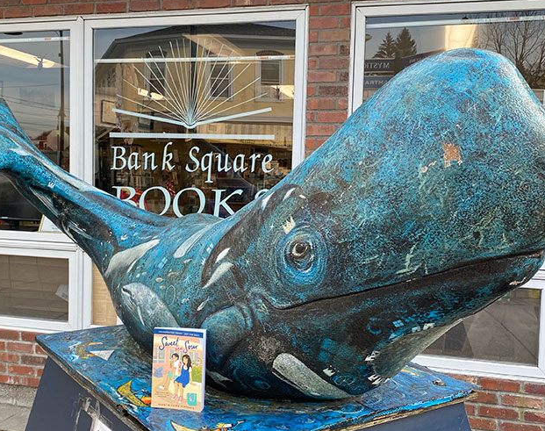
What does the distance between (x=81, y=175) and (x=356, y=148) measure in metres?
3.27

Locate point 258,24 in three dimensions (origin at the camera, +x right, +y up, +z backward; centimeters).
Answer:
(-10, 130, -361)

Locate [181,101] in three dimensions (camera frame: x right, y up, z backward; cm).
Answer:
(-66, 82, -379)

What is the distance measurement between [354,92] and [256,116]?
2.25 ft

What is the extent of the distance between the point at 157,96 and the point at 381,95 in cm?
307

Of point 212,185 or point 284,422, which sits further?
point 212,185

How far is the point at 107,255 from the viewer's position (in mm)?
1627

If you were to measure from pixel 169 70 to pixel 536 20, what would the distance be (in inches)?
94.9

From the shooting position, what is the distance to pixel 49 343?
172 centimetres

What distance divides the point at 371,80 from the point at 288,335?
2687 mm

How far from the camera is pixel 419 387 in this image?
1.45 metres

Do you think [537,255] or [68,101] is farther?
[68,101]

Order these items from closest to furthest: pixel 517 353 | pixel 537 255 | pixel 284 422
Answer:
pixel 537 255 < pixel 284 422 < pixel 517 353

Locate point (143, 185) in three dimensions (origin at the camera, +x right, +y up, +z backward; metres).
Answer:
(-0.95, 0.22, -3.83)

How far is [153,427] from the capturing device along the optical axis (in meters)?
1.13

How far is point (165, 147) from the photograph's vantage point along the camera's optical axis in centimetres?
380

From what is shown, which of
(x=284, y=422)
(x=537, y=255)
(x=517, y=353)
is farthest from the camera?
(x=517, y=353)

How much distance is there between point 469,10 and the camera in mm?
3329

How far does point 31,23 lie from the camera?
12.8 feet

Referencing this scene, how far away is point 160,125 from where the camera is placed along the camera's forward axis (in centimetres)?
381

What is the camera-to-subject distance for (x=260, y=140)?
3649 mm

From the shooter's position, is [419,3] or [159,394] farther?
[419,3]

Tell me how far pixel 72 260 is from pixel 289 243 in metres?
3.18
